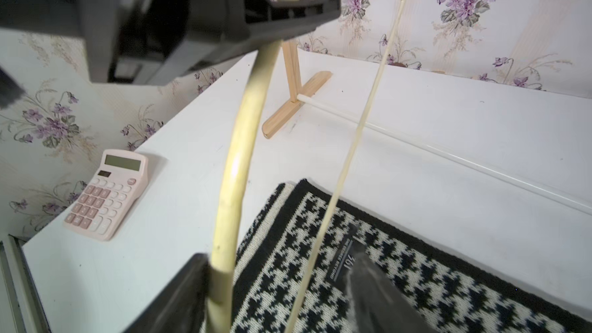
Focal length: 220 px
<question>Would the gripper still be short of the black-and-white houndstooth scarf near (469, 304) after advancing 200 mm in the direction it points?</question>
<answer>No.</answer>
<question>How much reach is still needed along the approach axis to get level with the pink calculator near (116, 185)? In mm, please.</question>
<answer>270 mm.</answer>
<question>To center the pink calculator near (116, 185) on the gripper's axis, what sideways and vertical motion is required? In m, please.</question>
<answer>Left: 0.297 m, then down: 0.171 m.</answer>
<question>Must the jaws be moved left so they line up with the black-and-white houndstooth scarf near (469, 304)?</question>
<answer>No.</answer>
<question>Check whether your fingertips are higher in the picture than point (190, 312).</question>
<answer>Yes.</answer>
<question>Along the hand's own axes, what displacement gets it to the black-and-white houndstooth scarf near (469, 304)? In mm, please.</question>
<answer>Right: 189 mm, then down: 147 mm, then forward: 67 mm.</answer>
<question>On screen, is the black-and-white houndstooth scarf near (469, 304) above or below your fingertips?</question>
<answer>Below.</answer>
